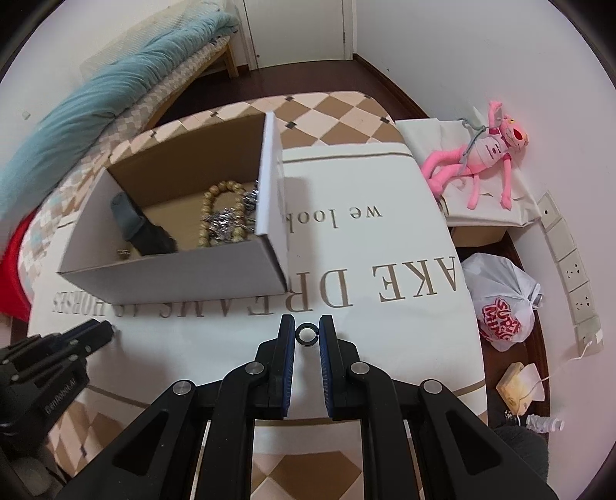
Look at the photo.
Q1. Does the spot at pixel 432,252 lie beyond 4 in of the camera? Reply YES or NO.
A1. YES

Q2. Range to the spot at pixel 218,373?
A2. 14.0 cm

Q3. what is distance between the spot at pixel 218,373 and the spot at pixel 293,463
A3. 7.9 cm

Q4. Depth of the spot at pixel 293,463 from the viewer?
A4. 10.9 cm

